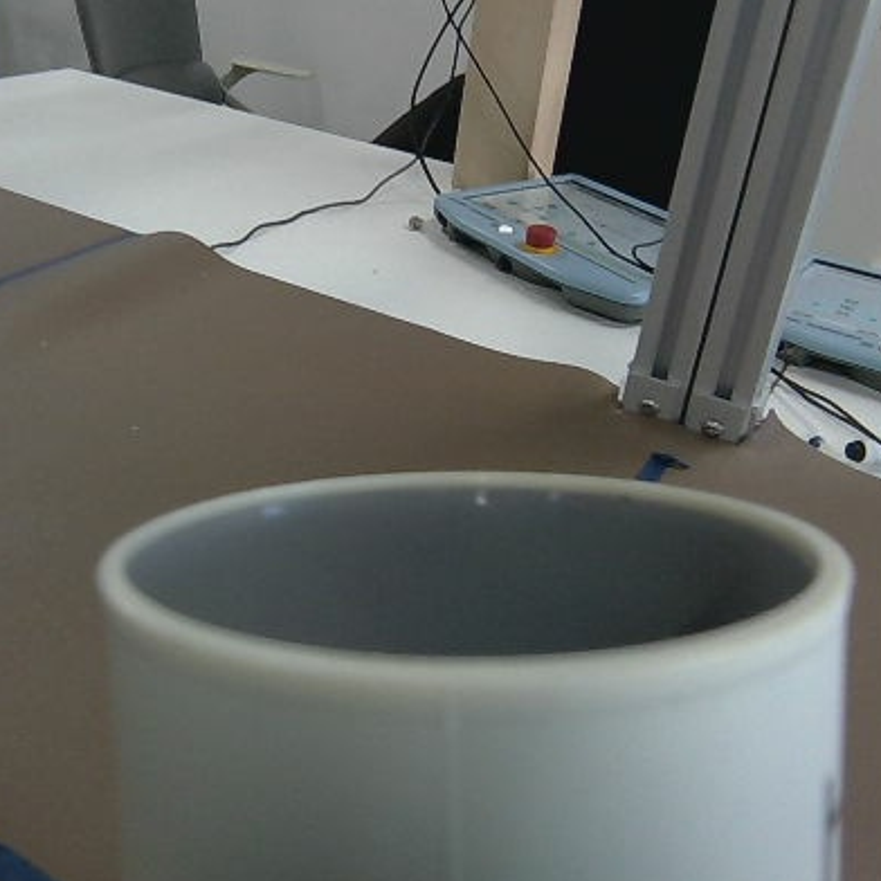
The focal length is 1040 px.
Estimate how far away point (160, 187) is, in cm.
115.8
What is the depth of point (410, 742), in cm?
9.7
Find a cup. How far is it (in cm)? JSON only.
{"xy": [464, 697], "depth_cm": 9.6}
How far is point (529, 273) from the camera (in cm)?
96.9
